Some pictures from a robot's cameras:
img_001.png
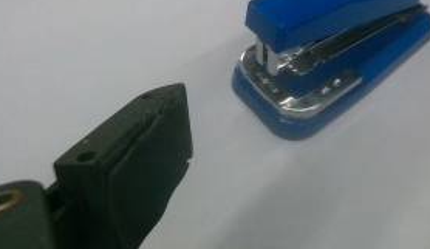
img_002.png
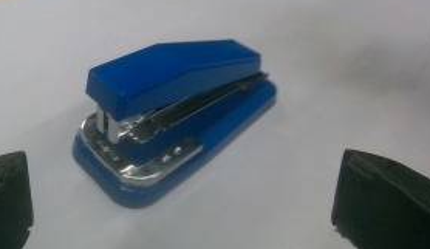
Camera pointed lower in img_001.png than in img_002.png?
yes
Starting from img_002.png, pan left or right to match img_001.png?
left
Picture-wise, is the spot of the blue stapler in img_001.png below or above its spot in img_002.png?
above
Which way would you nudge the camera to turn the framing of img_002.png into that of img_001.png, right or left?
left
